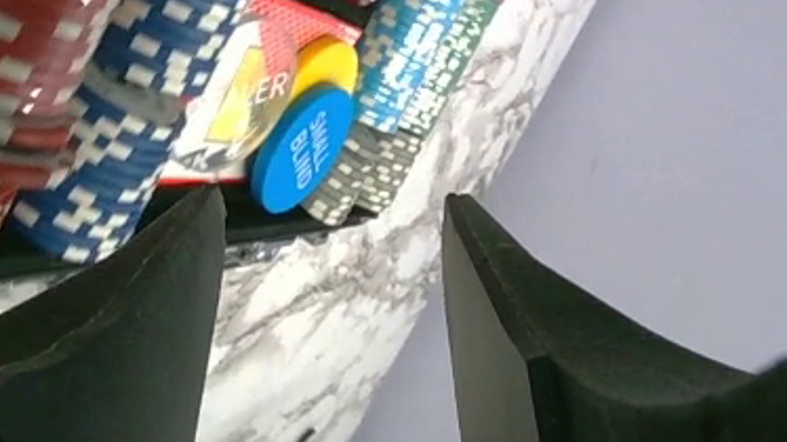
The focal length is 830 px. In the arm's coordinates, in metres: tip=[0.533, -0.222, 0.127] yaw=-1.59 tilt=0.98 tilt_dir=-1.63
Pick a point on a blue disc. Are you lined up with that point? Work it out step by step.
Blue disc: pixel (304, 146)
Going straight down, the gripper lands at: (106, 79)
Error right in the picture ≈ 0.065 m
Error up in the picture ≈ -0.104 m
Picture right, in the arm's axes = (cos(yaw), sin(yaw)) = (cos(-1.59), sin(-1.59)) = (-0.019, -1.000)
Picture up, in the arm's axes = (-sin(yaw), cos(yaw)) = (1.000, -0.019)
Move = error right × picture right + error up × picture up = 0.065 × (-0.019, -1.000) + (-0.104) × (1.000, -0.019) = (-0.105, -0.063) m
Target = tip + move = (0.533, -0.222) + (-0.105, -0.063) = (0.428, -0.285) m
Length of the move = √((-0.105)² + (-0.063)²) = 0.122 m
Lined up (within 0.02 m)? 0.122 ≥ 0.02, so no
